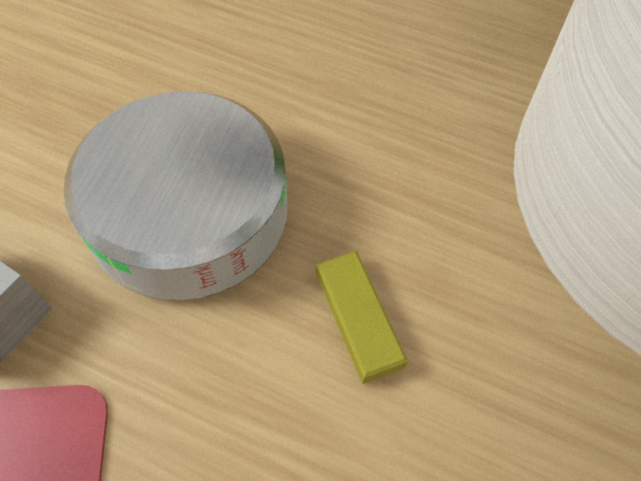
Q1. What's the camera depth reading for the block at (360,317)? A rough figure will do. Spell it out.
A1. Twenty-two centimetres.

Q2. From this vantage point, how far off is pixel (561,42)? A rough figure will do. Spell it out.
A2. Twenty-two centimetres.

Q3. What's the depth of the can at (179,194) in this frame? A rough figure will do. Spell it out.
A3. Twenty-two centimetres.

